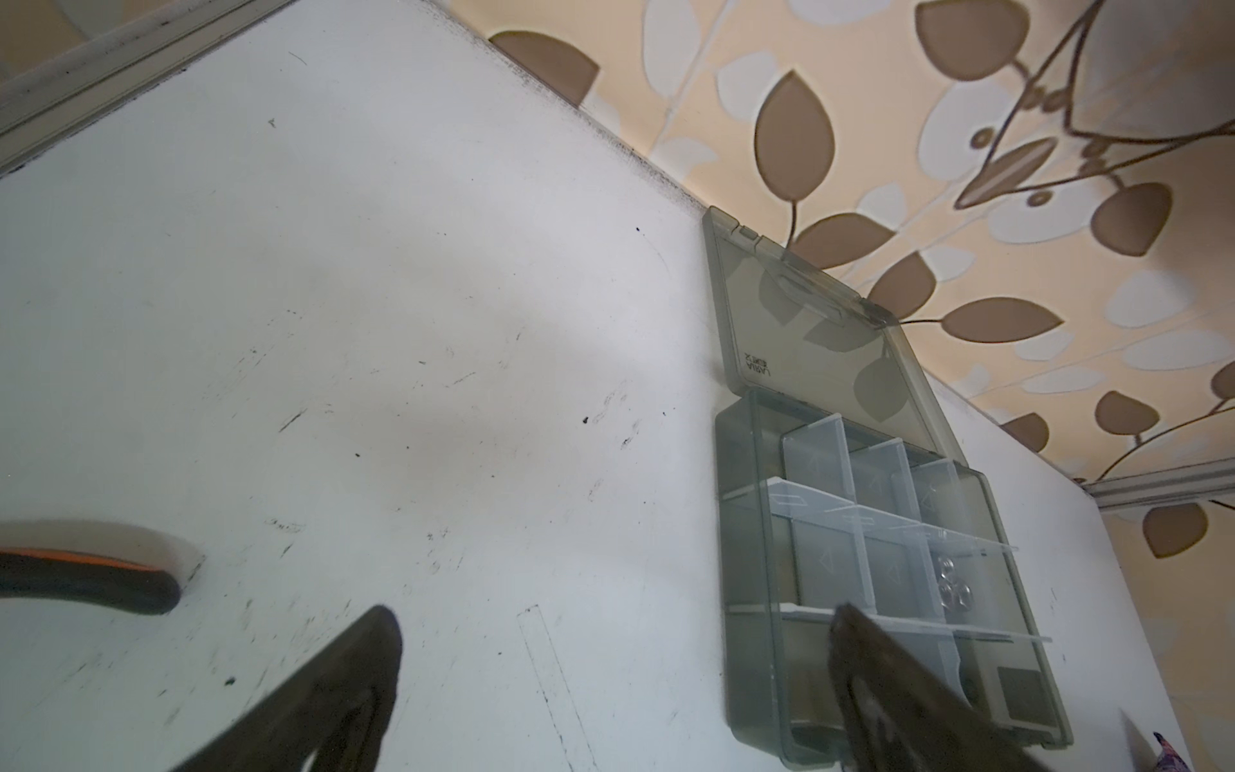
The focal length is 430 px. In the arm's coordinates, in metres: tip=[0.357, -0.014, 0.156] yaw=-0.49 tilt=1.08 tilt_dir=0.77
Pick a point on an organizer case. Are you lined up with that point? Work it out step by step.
Organizer case: pixel (754, 567)
Going straight down, the gripper lands at: (463, 640)
Gap right in the picture: about 0.155 m
Gap up in the picture: about 0.036 m
Picture right, in the arm's axes = (cos(yaw), sin(yaw)) = (cos(-0.49), sin(-0.49)) = (0.882, -0.471)
Picture up, in the arm's axes = (-sin(yaw), cos(yaw)) = (0.471, 0.882)
Move = gap right * picture right + gap up * picture up = 0.155 * (0.882, -0.471) + 0.036 * (0.471, 0.882) = (0.154, -0.041) m
New position = tip + move = (0.357, -0.014) + (0.154, -0.041) = (0.511, -0.055) m
Length of the move = sqrt(0.154^2 + (-0.041)^2) = 0.159 m
Lined up (within 0.02 m)? 0.159 >= 0.02, so no
